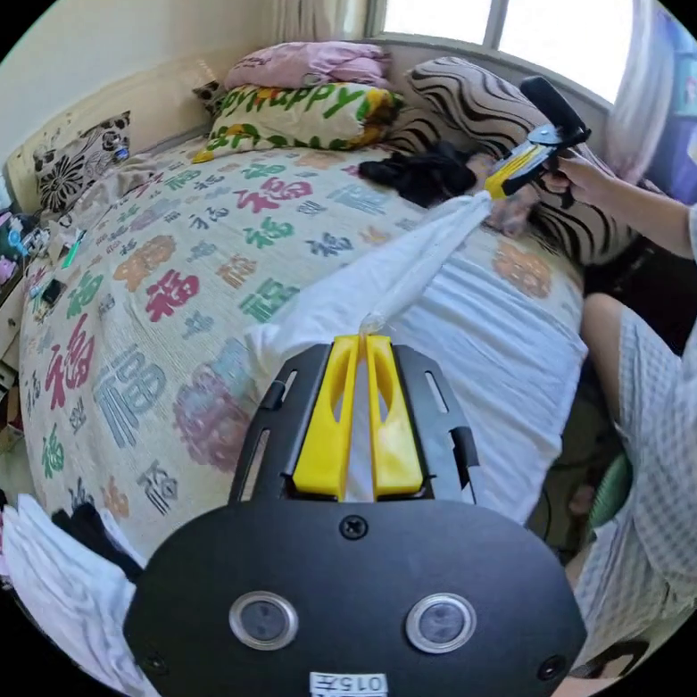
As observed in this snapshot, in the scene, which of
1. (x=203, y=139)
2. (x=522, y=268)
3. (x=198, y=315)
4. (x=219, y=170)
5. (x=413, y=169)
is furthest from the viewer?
(x=203, y=139)

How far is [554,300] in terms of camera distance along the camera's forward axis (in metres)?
0.577

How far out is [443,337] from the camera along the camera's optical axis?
0.507 meters

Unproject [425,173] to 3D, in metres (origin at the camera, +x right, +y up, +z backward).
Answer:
(0.289, 0.663, -0.784)

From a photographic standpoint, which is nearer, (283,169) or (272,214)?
(272,214)

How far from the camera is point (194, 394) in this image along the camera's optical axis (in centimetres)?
43.3

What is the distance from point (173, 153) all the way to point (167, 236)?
1239 millimetres

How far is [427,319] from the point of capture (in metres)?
0.527

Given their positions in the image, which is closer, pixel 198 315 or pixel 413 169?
pixel 198 315

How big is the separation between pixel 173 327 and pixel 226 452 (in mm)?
323

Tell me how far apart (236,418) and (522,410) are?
548 mm

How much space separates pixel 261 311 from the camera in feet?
1.721

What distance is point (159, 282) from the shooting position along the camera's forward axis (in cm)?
57.5

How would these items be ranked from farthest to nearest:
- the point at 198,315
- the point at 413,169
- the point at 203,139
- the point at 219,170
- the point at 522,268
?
the point at 203,139 > the point at 219,170 > the point at 413,169 > the point at 522,268 > the point at 198,315

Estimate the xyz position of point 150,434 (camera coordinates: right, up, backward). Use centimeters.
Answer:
(-38.9, -17.3, -38.9)

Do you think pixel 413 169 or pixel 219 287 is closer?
pixel 219 287

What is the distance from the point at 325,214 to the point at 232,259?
311mm

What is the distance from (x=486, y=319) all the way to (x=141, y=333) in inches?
32.97

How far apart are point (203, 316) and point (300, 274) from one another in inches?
9.74

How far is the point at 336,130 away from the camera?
95.0 centimetres

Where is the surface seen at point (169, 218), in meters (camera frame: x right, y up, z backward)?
(-0.698, 0.483, -0.738)

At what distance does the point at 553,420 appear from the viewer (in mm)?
410

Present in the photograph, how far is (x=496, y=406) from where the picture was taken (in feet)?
1.427
